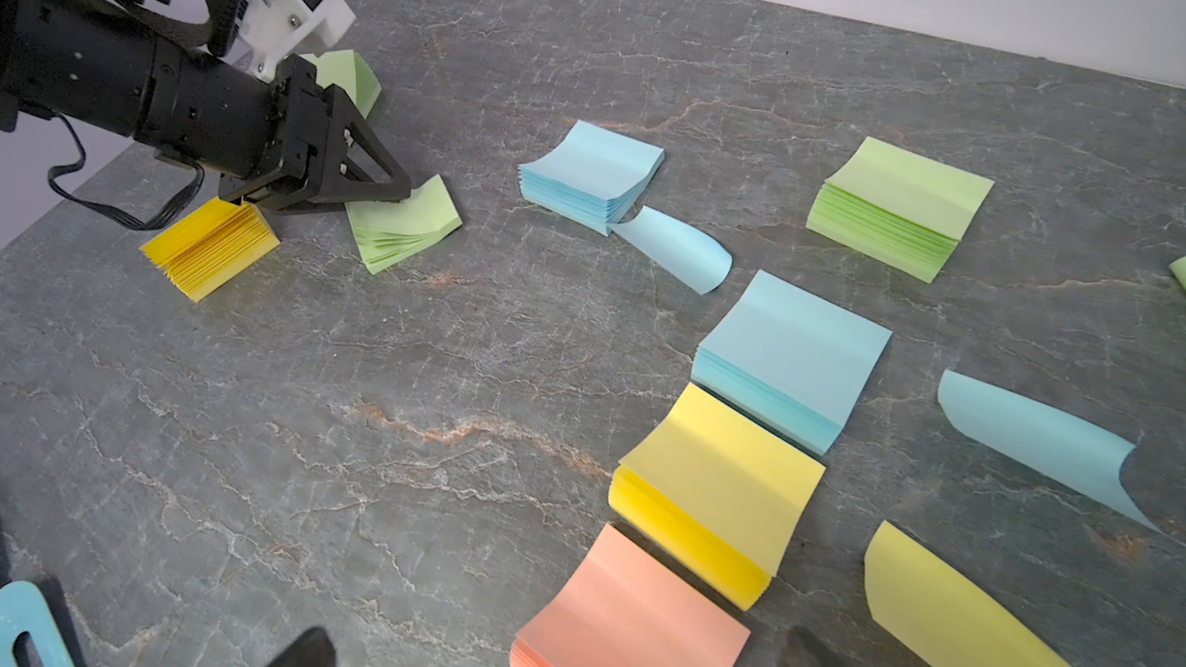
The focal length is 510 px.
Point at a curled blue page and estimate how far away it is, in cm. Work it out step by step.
Position in the image: (1065, 447)
Endpoints: (1041, 473), (1070, 414)
Size in the image = √((1070 − 1041)² + (473 − 414)²) = 66 px
True size ≈ 3.0 cm
Distance from the camera = focal length × true size ÷ size in the image = 510 × 3.0 ÷ 66 = 23.2 cm
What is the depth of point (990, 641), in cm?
21.0
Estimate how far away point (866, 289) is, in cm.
29.8
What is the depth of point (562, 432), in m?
0.290
